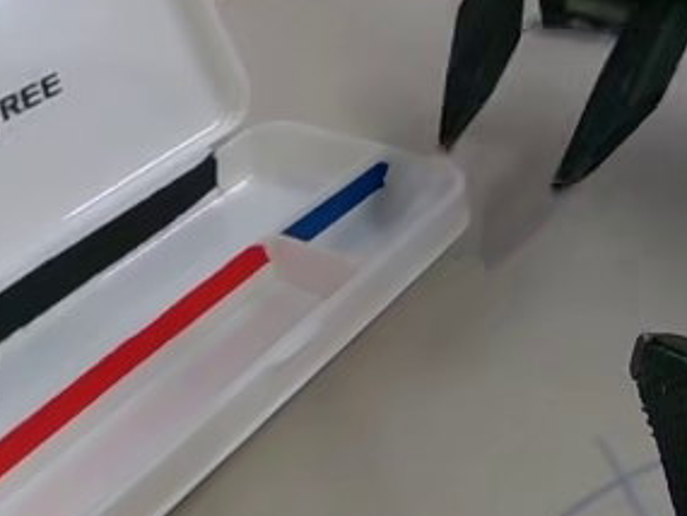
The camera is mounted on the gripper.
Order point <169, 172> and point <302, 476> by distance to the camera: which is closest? point <302, 476>
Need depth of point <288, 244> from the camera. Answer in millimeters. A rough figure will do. 281
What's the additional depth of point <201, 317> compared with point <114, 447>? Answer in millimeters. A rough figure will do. 36
